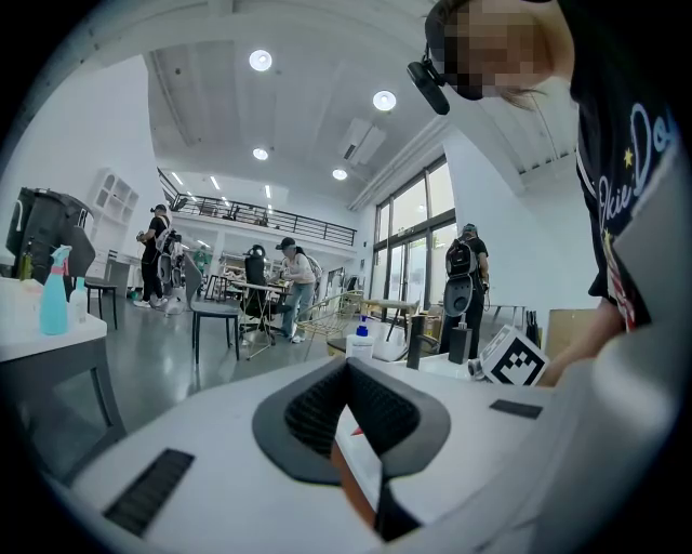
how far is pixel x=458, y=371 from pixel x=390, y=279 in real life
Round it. Around 4.5 m, point to point.
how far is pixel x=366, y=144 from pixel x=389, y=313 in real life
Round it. Around 5.0 m, point to point.
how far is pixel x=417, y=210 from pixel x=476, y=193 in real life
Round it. Around 1.9 m, point to point.
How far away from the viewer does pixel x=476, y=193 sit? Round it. About 2.2 m.
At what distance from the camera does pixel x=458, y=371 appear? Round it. The depth is 0.4 m.
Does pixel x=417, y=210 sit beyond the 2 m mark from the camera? Yes
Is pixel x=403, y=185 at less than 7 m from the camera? Yes
